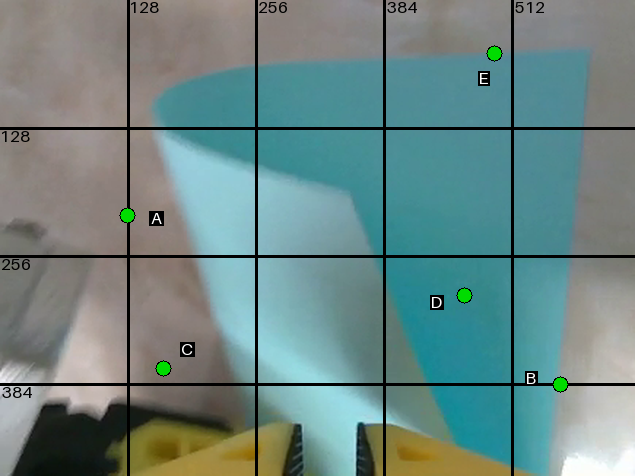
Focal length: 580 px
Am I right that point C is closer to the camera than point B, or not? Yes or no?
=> no
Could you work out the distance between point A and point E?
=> 0.152 metres
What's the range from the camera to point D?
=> 0.140 metres
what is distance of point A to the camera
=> 0.223 metres
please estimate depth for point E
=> 0.127 metres
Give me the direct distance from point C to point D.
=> 0.132 metres
